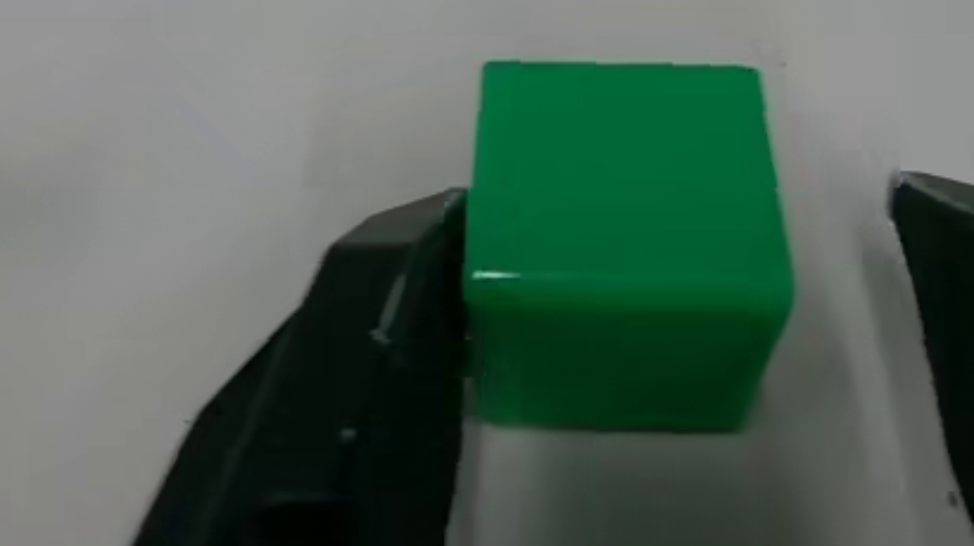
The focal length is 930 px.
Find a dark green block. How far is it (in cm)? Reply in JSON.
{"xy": [621, 236], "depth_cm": 8.4}
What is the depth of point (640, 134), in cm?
9.2
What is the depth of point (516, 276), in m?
0.081
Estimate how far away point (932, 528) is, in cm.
9.1
